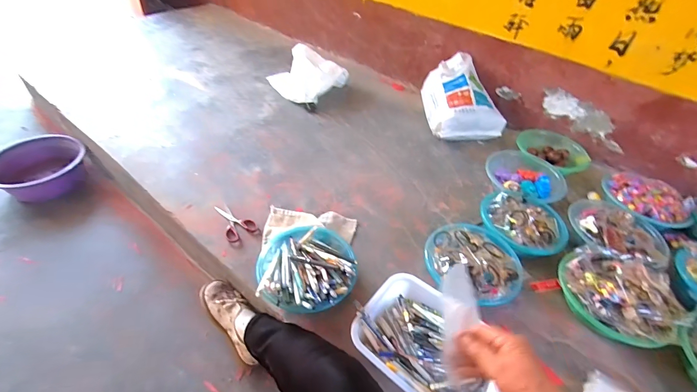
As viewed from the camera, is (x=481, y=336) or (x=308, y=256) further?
(x=308, y=256)

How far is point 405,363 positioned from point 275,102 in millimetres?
1132

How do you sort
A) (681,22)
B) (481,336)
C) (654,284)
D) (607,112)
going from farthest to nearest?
(607,112) → (681,22) → (654,284) → (481,336)

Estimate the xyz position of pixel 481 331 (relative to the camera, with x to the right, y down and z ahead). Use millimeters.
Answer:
(159, 161, 395)

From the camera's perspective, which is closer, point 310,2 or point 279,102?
point 279,102

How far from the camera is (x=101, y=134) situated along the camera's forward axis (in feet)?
3.826

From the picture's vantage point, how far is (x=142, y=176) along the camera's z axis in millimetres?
1035

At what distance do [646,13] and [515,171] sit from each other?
59.4 cm

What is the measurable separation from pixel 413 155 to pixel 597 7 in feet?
2.440

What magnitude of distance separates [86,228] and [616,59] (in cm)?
185.0

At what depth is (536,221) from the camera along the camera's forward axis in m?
0.909

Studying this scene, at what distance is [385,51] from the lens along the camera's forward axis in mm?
1659

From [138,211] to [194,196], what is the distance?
321 mm

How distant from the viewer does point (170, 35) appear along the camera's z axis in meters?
1.916

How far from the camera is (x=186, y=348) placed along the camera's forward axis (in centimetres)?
85.0

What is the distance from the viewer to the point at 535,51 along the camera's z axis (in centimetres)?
124.0

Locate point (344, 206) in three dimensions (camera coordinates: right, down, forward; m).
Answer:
(-0.012, 0.031, 1.002)

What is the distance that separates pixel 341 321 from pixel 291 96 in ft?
3.273

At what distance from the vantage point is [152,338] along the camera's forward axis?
0.862 meters

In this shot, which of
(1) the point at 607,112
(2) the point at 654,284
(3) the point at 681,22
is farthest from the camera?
(1) the point at 607,112

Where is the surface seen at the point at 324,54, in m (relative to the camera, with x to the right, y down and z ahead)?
(-0.135, -0.793, 1.866)

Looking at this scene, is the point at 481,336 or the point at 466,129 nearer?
the point at 481,336

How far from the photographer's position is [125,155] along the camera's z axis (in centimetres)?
110.5
